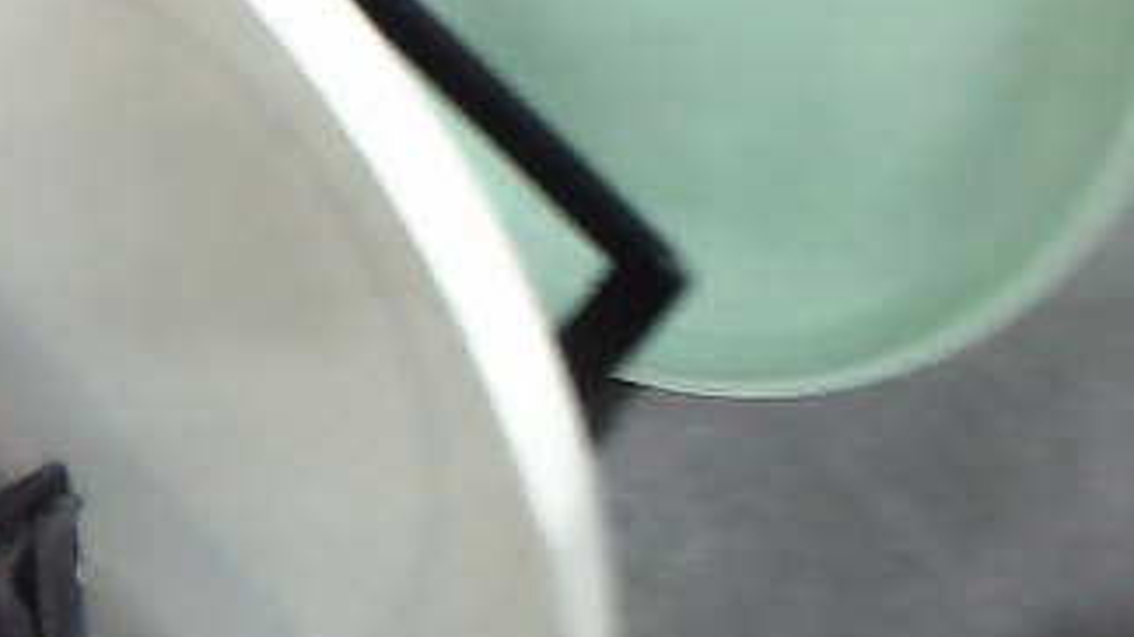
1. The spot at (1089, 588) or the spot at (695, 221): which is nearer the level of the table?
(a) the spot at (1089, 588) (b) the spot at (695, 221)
a
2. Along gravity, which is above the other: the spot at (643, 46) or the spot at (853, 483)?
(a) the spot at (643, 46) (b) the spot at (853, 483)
a
